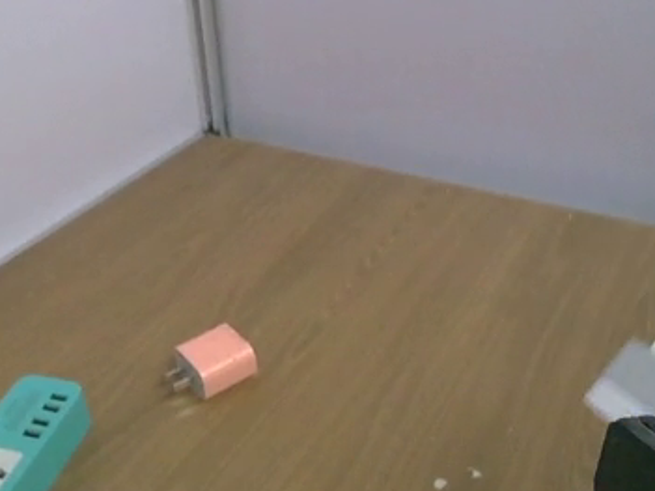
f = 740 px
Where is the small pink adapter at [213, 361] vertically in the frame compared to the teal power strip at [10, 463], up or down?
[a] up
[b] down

a

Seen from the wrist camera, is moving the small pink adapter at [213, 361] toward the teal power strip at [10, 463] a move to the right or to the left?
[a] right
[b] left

b

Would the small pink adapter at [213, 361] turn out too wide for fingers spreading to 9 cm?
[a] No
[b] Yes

a

